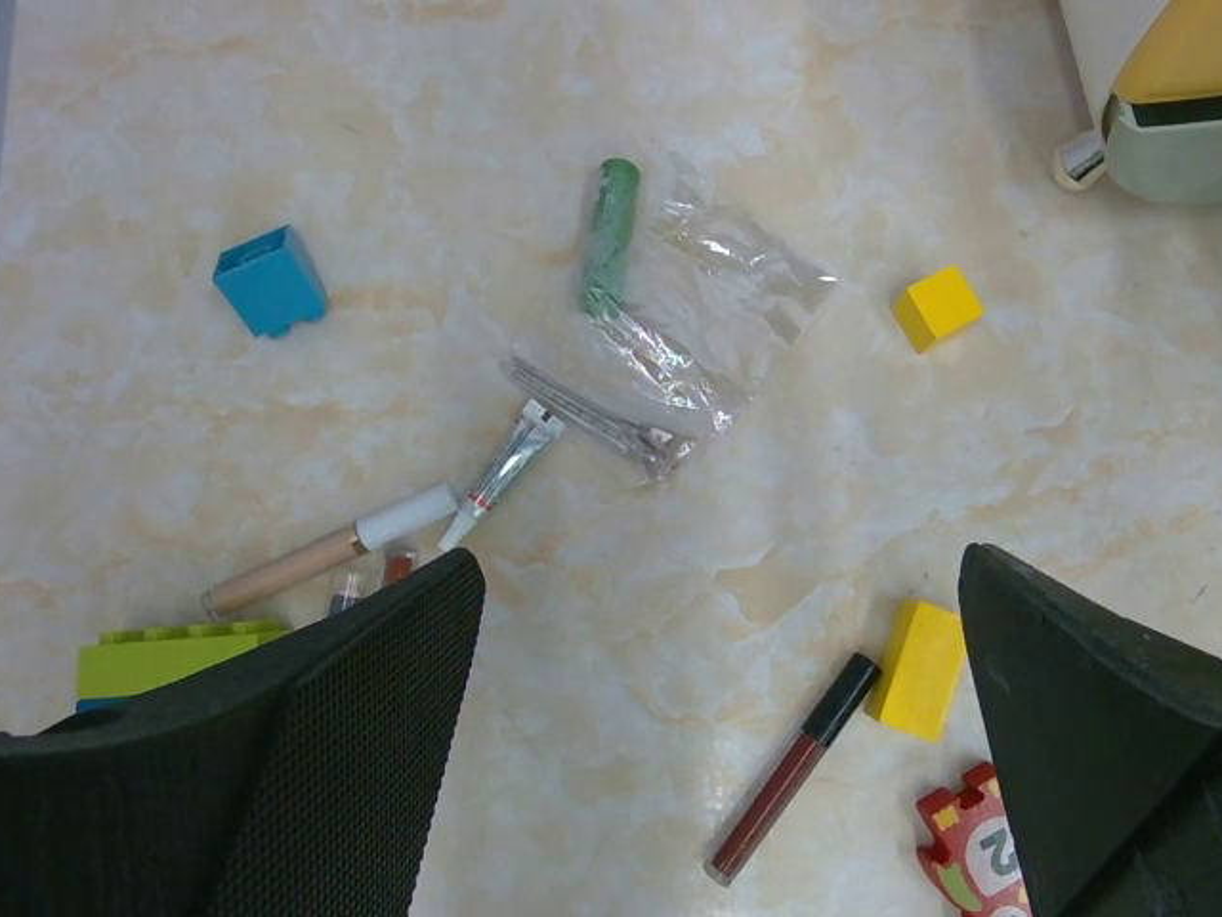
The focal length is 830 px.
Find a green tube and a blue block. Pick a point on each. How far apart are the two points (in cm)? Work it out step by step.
Green tube: pixel (619, 172), depth ≈ 35.6 cm
Blue block: pixel (264, 276), depth ≈ 32.9 cm
Gap in the image plane ≈ 14.8 cm
Depth gap = 35.6 − 32.9 = 2.7 cm
Distance = √(gap in the image plane² + depth gap²) = √(14.8² + 2.7²) = 15.0 cm
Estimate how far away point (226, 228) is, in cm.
35.9
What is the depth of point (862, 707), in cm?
34.0
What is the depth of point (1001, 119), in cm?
38.9
